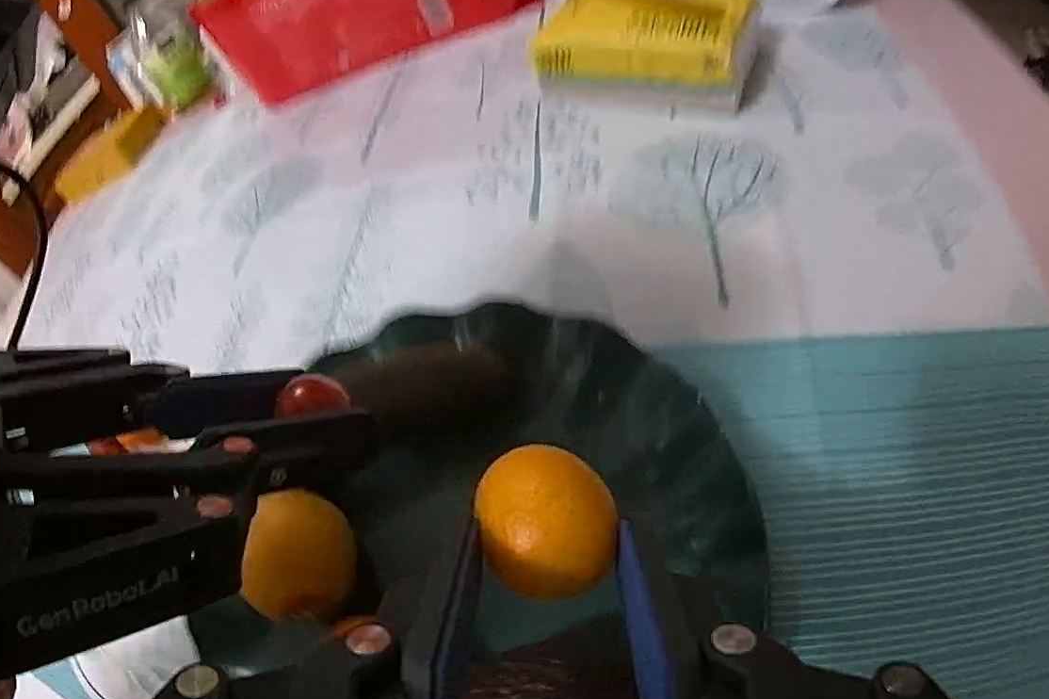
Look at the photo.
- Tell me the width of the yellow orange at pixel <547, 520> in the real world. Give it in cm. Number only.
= 2.9
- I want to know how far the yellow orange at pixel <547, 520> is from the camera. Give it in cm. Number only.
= 11.3
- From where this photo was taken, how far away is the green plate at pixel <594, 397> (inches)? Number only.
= 8.8
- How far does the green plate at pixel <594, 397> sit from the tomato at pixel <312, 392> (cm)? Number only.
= 10.7
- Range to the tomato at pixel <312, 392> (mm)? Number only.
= 165
